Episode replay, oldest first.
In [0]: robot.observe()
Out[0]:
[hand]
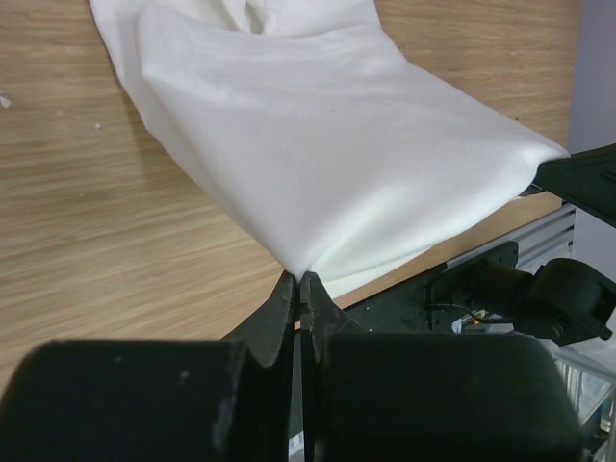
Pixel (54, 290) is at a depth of 9.2 inches.
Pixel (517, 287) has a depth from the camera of 17.2 inches.
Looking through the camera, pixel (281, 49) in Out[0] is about 10.1 inches away.
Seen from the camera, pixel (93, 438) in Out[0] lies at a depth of 1.1 inches.
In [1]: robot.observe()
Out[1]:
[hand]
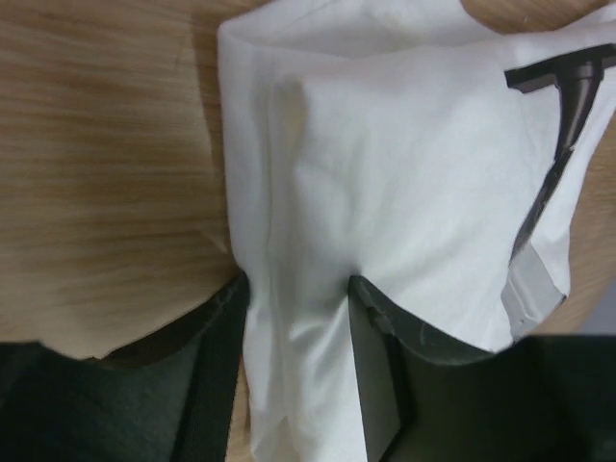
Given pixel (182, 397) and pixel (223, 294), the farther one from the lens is pixel (223, 294).
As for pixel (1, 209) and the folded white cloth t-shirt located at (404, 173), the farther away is the folded white cloth t-shirt located at (404, 173).
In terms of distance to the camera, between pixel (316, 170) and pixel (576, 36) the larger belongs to pixel (576, 36).
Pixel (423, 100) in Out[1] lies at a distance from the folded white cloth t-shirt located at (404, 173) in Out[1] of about 1.0 inches.
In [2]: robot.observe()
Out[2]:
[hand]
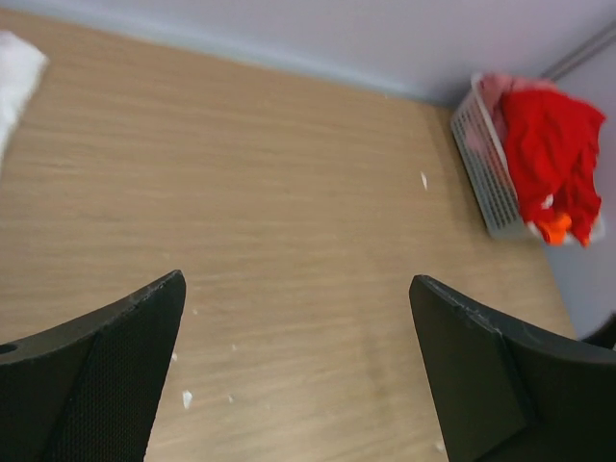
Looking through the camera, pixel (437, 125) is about 31.0 inches away.
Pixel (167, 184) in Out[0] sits 10.3 inches from the camera.
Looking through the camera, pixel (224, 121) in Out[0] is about 7.9 inches away.
